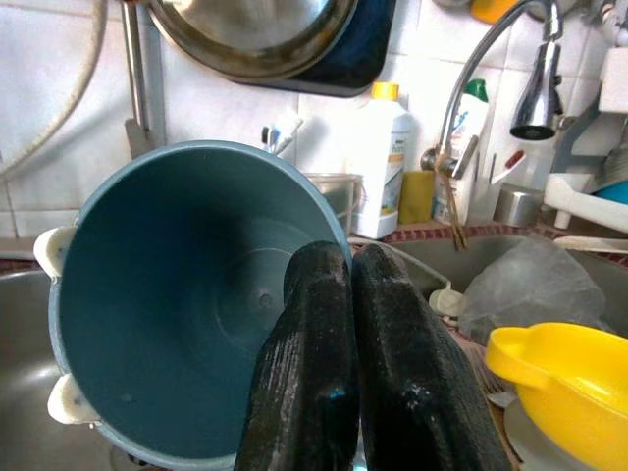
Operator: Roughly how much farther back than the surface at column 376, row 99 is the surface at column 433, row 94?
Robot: Approximately 99 millimeters.
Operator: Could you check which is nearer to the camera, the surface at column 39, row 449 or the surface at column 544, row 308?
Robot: The surface at column 39, row 449.
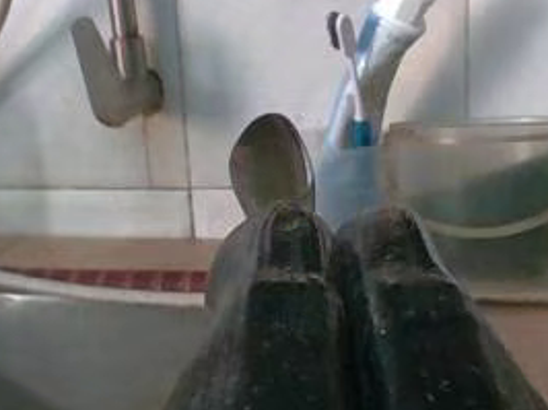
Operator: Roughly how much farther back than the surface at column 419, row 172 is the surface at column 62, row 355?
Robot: Approximately 90 millimeters.
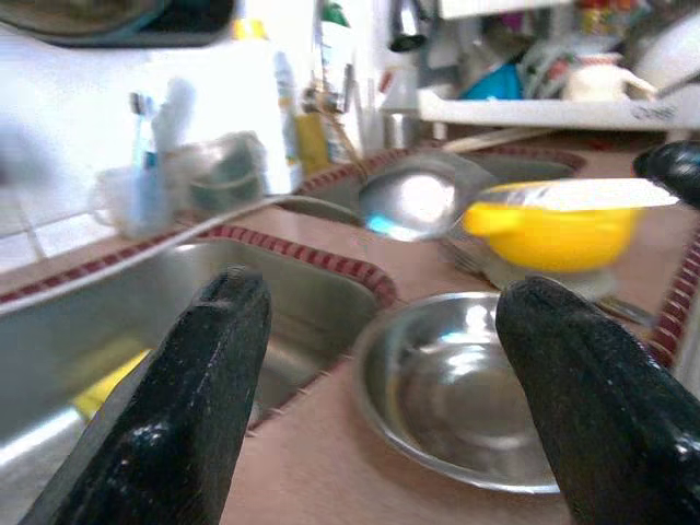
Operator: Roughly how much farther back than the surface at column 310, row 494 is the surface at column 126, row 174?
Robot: Approximately 300 millimeters.
